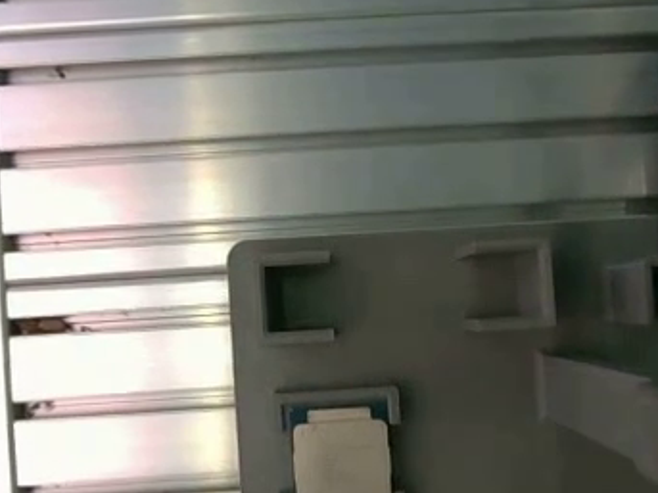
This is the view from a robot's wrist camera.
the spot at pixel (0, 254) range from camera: 0.36 meters.
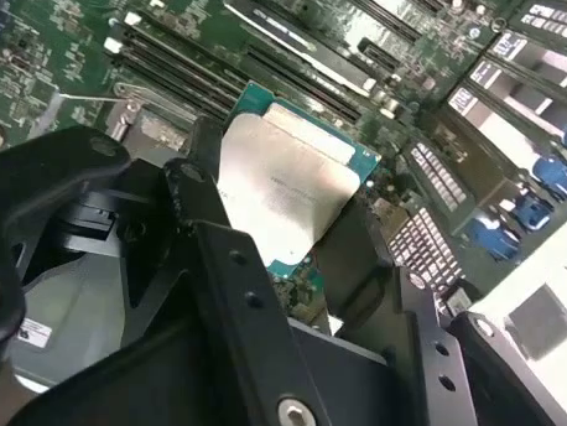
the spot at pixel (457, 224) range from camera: 0.27 meters.
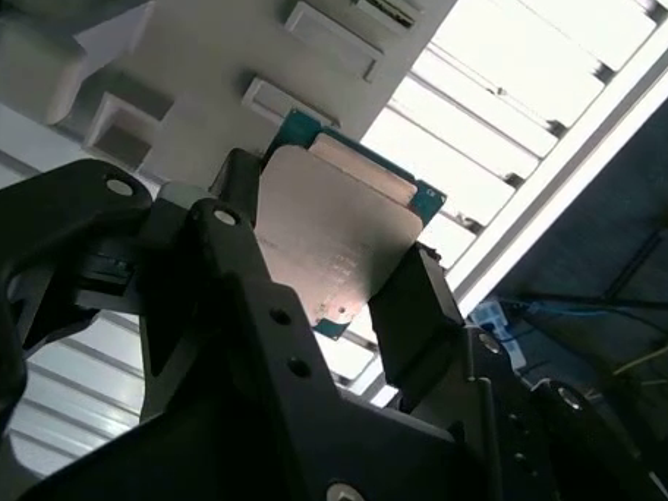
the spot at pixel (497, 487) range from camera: 0.08 meters.
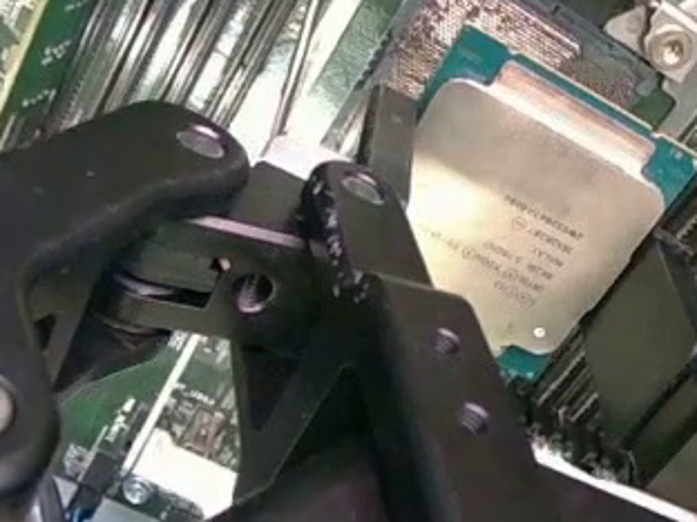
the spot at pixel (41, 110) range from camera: 0.18 meters.
